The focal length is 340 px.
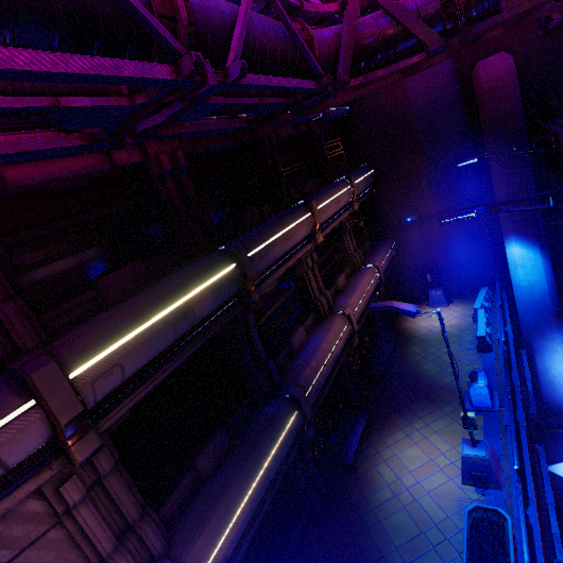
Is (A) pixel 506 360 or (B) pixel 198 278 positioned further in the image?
(A) pixel 506 360

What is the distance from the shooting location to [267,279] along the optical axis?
1024cm

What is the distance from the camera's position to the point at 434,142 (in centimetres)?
1908

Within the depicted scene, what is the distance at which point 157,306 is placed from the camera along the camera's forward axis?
21.6 ft

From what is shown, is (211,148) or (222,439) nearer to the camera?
(222,439)

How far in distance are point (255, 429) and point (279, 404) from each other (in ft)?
3.36

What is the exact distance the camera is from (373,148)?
20.0 m

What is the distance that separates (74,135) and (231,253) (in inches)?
165

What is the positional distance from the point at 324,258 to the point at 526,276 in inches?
359

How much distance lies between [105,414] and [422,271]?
20212 mm

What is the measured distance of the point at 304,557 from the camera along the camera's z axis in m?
10.3

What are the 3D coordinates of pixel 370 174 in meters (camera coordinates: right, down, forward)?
(5.03, -6.10, 19.51)

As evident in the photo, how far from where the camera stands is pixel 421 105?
18468mm

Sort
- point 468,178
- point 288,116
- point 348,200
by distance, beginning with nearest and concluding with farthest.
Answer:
1. point 288,116
2. point 348,200
3. point 468,178

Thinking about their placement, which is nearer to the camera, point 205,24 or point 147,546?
point 205,24

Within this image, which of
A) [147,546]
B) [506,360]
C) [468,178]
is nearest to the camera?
[147,546]

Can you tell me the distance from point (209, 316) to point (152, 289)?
1.79 m

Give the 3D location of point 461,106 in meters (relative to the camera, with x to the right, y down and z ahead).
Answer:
(9.88, -9.62, 18.91)

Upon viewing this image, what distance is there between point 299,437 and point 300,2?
11.7 meters

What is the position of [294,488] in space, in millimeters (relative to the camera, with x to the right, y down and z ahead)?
(409, 6631, 10995)

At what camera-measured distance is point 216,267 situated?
812 cm

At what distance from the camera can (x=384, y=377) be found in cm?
1635

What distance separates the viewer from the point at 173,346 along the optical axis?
7249mm
